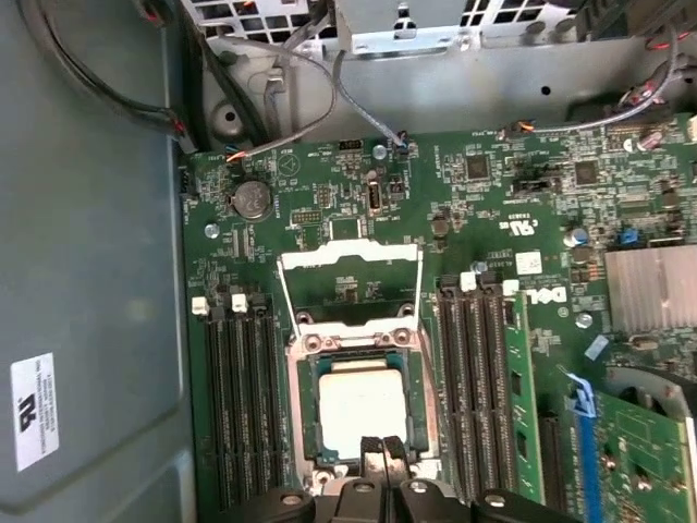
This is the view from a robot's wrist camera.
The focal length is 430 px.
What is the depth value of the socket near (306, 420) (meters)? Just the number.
0.229

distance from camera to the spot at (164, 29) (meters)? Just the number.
0.235

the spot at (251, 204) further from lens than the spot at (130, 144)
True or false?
True.

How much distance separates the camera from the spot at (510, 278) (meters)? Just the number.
0.231

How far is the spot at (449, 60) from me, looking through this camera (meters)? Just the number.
0.254

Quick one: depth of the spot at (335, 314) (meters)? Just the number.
0.233

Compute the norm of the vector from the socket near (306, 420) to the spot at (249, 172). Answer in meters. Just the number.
0.138

